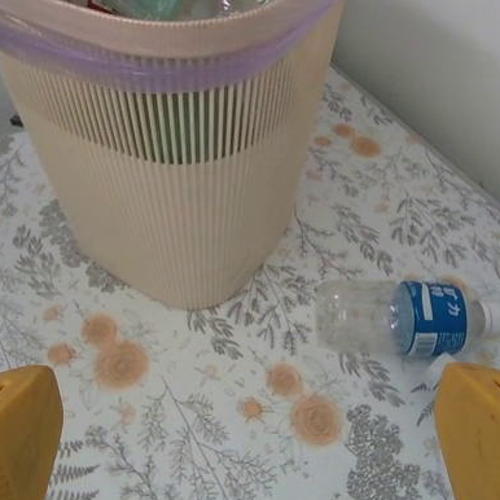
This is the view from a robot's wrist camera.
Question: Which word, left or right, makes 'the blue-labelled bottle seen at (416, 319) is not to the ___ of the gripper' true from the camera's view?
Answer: Left.

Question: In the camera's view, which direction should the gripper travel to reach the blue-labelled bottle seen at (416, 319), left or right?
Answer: Right.

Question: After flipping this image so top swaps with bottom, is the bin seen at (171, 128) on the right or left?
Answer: Left.

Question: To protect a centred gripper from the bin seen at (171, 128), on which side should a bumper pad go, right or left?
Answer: Left.

